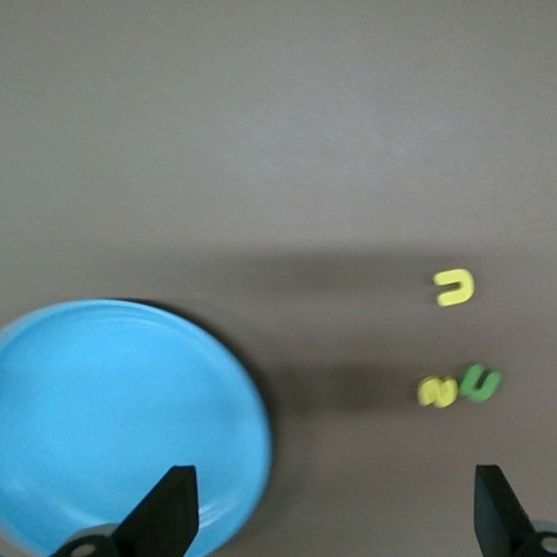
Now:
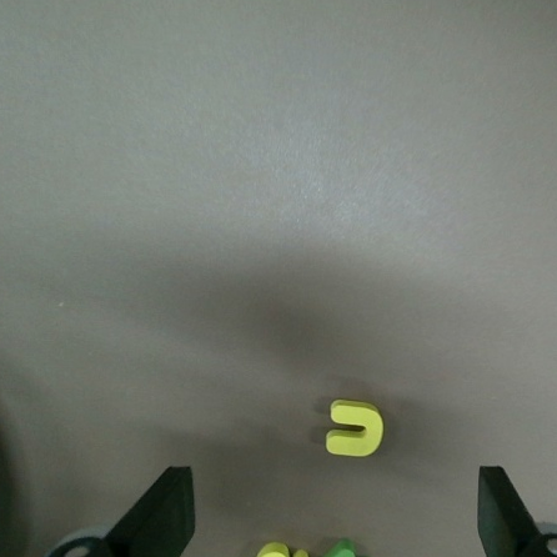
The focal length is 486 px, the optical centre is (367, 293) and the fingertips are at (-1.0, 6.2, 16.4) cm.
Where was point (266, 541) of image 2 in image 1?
[421, 378]
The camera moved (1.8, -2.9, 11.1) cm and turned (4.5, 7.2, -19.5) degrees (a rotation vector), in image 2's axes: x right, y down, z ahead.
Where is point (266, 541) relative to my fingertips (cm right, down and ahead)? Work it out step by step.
In image 1: (421, 378)
Lens distortion: small
Without the rotation = (421, 378) rotated by (-4.5, -7.2, 19.5) degrees = (323, 420)
Shift in y = 420 − 541 = -121 px
Pixels from centre = 420 − 293 = 127 px
Depth = (focal length × move down − pixels from centre × move ahead) / shift = (486 × (-2.9) − 127 × 11.1) / (-121) = (-1409.4 − 1409.7) / (-121) = -2819.1 / (-121) = 23.3 cm
Right of the camera = (x − centre x) × depth / focal length = (266 − 367) × 23.3 / 486 = -4.8 cm
Down from the camera = (y − centre y) × depth / focal length = (541 − 293) × 23.3 / 486 = 11.9 cm
Offset = (right, down, depth) − fingertips = (-4.8, 11.9, 23.3) − (-1.0, 6.2, 16.4) = (-3.8, 5.7, 6.9) cm
Is that point where the fingertips would close? no
